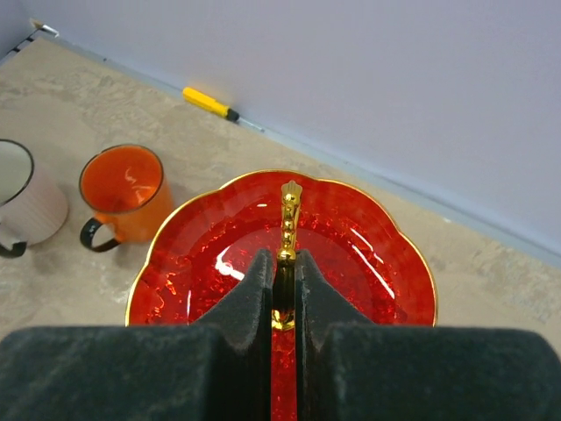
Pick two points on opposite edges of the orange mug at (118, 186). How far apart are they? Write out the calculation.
Real size ≈ 10.8 cm
Edges: (109, 148), (131, 241)
Apparent size = √((131 - 109)² + (241 - 148)²) = 96 px
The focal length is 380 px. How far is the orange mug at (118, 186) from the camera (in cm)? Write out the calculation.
Distance from the camera = focal length × real size / apparent size = 380 × 10.8 / 96 = 42.8 cm
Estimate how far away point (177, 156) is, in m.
0.527
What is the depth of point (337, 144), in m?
0.549
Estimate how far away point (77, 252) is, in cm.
45.2
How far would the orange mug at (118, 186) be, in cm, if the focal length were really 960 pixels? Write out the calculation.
Distance from the camera = focal length × real size / apparent size = 960 × 10.8 / 96 = 108.0 cm
